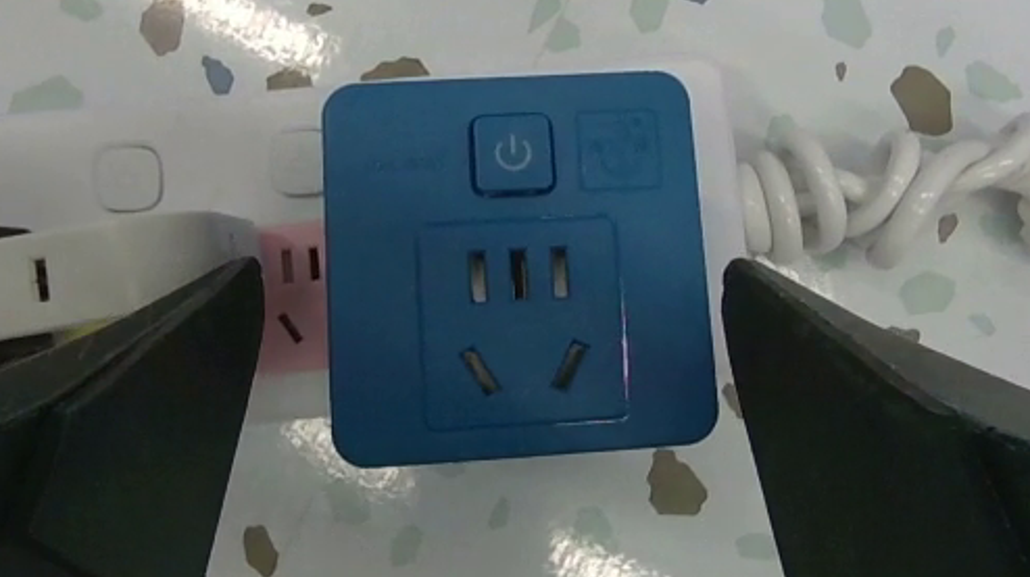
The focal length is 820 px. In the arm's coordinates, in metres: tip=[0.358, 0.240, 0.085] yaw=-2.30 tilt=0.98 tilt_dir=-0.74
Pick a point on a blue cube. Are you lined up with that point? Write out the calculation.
Blue cube: at (524, 263)
Spot straight below the gripper: (490, 279)
Gap right in the picture ≈ 0.005 m
Gap up in the picture ≈ 0.003 m
Picture right, in the arm's axes = (cos(yaw), sin(yaw)) = (cos(-2.30), sin(-2.30)) = (-0.666, -0.746)
Picture up, in the arm's axes = (-sin(yaw), cos(yaw)) = (0.746, -0.666)
Move = gap right × picture right + gap up × picture up = 0.005 × (-0.666, -0.746) + 0.003 × (0.746, -0.666) = (-0.001, -0.006) m
Target = tip + move = (0.358, 0.240) + (-0.001, -0.006) = (0.357, 0.234) m
Distance to move = √((-0.001)² + (-0.006)²) = 0.006 m
Lined up (within 0.02 m)? 0.006 < 0.02, so yes
